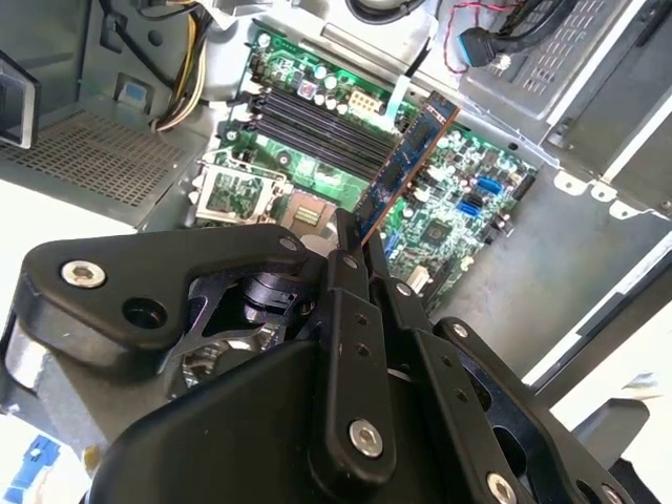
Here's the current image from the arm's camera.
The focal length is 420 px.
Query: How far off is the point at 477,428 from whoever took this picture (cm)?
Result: Its depth is about 7.5 cm.
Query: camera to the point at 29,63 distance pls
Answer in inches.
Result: About 9.1 in from the camera.
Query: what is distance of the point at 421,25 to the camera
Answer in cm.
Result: Somewhere near 29.2 cm.
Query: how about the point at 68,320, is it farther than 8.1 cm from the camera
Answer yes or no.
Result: No
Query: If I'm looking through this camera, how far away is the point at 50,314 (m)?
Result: Its depth is about 0.065 m.
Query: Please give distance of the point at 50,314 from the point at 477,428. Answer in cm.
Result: 7.5 cm or so.
